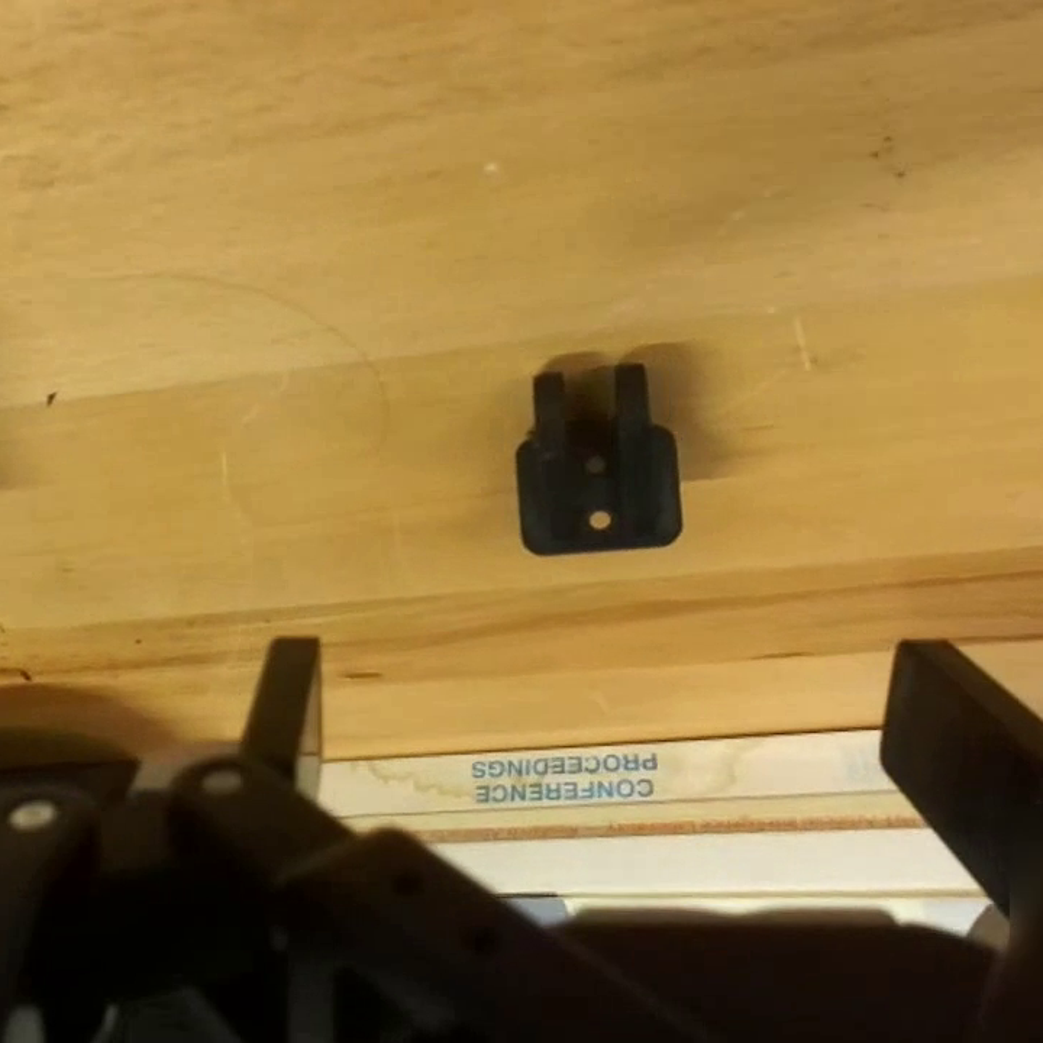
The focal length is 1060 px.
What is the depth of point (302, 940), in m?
0.09
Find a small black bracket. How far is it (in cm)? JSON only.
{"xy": [599, 461], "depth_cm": 26.7}
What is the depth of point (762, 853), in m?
0.46
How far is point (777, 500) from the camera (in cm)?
29.2
